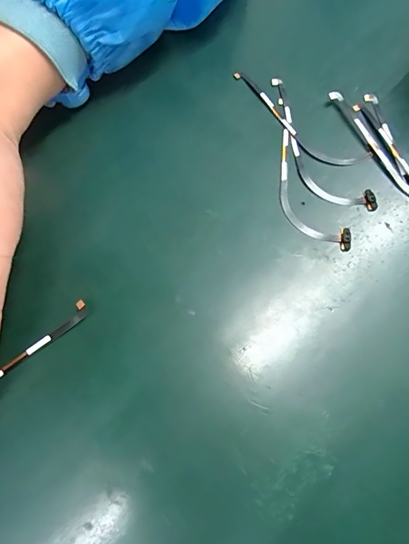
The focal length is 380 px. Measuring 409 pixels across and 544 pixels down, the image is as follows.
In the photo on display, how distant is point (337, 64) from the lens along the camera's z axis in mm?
472

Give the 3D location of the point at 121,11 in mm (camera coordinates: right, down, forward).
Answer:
(-37, -117, 172)

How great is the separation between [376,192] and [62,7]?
0.162m

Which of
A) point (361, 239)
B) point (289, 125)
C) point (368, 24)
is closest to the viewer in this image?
point (361, 239)

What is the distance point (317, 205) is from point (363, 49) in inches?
13.87

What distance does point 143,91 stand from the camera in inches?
7.97

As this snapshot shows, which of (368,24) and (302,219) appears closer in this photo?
(302,219)

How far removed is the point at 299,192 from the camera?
0.591 ft

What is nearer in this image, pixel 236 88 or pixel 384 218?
pixel 384 218

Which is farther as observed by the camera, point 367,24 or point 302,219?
point 367,24

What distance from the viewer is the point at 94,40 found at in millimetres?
175

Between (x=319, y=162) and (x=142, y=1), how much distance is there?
4.29 inches

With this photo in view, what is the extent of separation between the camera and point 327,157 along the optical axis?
186 mm

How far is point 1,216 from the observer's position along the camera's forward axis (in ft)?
0.457

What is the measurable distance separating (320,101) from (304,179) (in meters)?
0.055

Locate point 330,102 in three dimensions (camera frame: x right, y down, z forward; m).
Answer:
(0.066, -0.089, 0.200)

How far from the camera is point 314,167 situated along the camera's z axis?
0.184 metres

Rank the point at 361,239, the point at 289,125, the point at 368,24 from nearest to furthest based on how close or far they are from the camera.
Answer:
1. the point at 361,239
2. the point at 289,125
3. the point at 368,24

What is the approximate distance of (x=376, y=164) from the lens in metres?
0.186

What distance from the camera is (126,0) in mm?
169

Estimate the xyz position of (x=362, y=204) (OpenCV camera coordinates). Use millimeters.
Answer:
(73, -31, 176)

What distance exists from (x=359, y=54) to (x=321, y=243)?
1.226 ft

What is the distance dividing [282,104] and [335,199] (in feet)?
0.200
